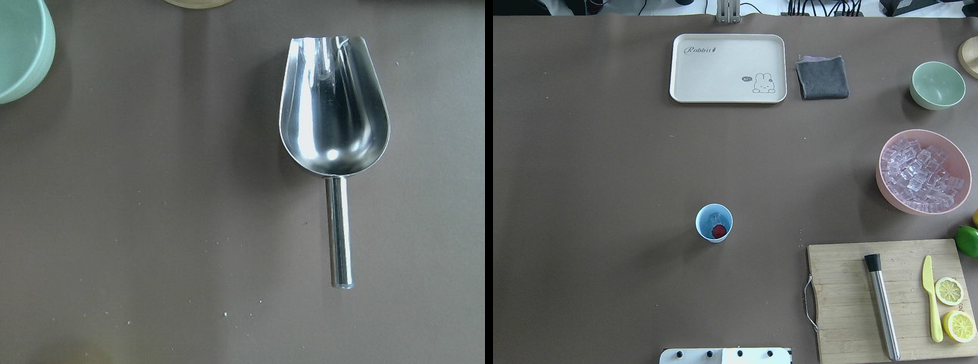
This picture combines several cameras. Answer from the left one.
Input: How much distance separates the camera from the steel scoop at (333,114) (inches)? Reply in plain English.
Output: 12.9 in or so.
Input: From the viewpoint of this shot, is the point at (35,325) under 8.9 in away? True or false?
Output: False
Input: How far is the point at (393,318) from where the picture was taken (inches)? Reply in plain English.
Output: Its depth is about 13.6 in.
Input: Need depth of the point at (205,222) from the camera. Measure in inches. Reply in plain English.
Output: Its depth is about 13.8 in.
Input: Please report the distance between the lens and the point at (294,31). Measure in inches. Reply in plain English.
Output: It's 13.9 in away.
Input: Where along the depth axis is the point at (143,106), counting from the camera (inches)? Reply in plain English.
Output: Its depth is about 14.0 in.
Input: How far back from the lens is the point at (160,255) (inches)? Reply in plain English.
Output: Somewhere near 13.8 in.
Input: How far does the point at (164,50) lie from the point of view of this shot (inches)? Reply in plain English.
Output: It's roughly 14.0 in from the lens.
